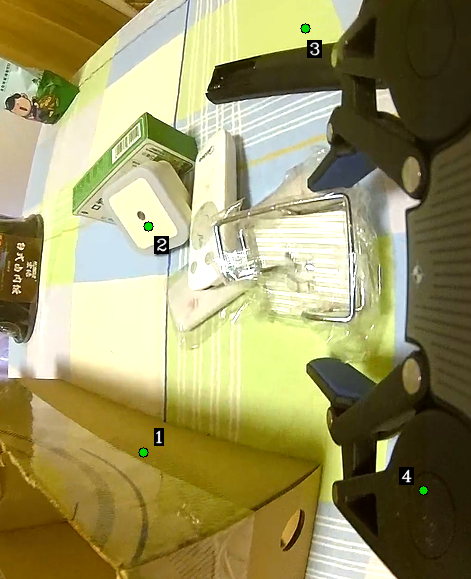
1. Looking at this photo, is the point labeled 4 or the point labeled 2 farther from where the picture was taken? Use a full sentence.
Comparing the point labeled 4 with the point labeled 2, the object at greater depth is the point labeled 2.
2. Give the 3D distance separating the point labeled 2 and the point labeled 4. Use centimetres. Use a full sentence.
As the crow flies, the point labeled 2 to the point labeled 4 is 23.5 cm.
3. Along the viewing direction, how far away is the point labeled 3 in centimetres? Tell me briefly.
The depth of the point labeled 3 is 21.0 cm.
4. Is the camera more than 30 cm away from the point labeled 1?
no
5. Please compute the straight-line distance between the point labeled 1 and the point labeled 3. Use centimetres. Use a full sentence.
The distance of the point labeled 1 from the point labeled 3 is about 31.8 cm.
